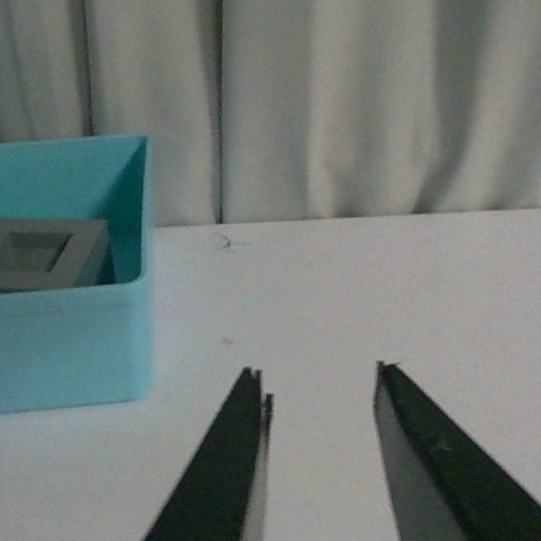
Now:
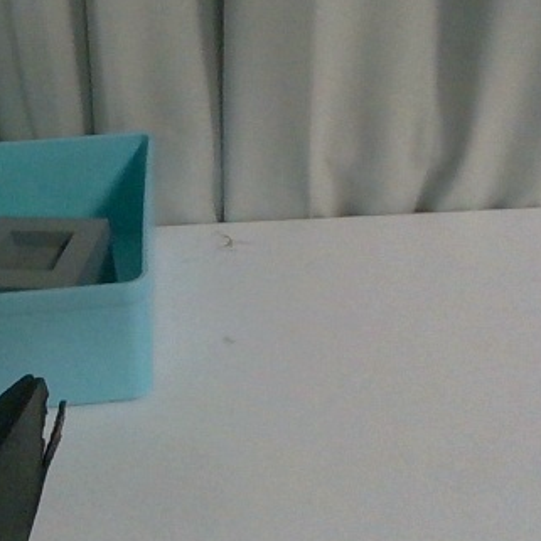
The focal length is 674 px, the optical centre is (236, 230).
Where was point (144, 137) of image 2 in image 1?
[142, 138]
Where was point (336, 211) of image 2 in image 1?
[334, 212]
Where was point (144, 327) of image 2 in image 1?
[142, 328]
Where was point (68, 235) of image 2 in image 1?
[66, 236]
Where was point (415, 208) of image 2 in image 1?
[413, 209]
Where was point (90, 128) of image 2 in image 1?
[88, 130]
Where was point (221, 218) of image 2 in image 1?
[220, 219]
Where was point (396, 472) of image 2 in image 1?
hidden
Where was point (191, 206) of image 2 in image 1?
[190, 207]
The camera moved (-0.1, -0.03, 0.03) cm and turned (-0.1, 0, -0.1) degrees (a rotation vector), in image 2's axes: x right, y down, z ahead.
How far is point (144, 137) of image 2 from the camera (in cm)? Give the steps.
In image 1: (142, 138)
Lens distortion: small
Without the rotation = (142, 138) rotated by (0.1, 0, 0.1) degrees = (142, 137)
Disparity in x = 142 - 144 = -2 px, too small to triangulate
Depth by eye ≈ 58.8 cm
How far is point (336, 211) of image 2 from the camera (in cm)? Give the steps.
In image 1: (334, 212)
Lens distortion: small
Without the rotation = (334, 212) rotated by (0.1, 0, 0.1) degrees = (334, 211)
Disparity in x = 334 - 336 = -2 px, too small to triangulate
Depth by eye ≈ 66.5 cm
